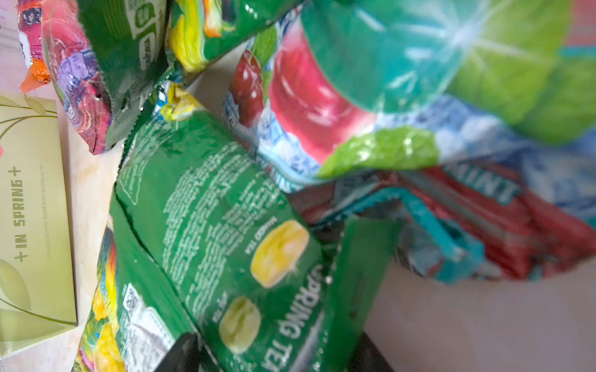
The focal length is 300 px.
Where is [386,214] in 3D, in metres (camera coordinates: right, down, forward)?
(0.021, 0.006, 0.077)

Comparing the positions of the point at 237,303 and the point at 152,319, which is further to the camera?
the point at 152,319

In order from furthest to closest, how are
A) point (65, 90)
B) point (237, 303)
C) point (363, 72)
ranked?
point (65, 90), point (237, 303), point (363, 72)

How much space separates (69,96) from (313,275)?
15.8cm

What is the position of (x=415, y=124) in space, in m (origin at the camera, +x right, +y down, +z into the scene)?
(0.021, -0.011, 0.058)

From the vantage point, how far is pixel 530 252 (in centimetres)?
7.4

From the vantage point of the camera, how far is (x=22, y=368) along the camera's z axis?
1.285 ft

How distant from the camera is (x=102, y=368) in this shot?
16.8 centimetres

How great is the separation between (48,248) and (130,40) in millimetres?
226

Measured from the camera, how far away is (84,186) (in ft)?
0.85

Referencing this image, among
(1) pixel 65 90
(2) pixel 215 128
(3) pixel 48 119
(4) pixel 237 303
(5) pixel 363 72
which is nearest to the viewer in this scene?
(5) pixel 363 72

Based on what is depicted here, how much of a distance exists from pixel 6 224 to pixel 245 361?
257 mm

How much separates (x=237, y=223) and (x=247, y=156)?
0.02 m

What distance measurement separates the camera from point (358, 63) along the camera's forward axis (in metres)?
0.06

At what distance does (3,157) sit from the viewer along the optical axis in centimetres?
22.8

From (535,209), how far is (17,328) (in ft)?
1.02

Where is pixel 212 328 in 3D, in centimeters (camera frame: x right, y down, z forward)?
(-2.6, 3.9, 8.8)

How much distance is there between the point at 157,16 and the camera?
0.12 meters

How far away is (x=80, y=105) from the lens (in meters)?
0.14

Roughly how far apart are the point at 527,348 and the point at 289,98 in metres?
0.08

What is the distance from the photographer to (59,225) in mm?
256

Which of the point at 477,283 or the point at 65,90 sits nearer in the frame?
the point at 477,283
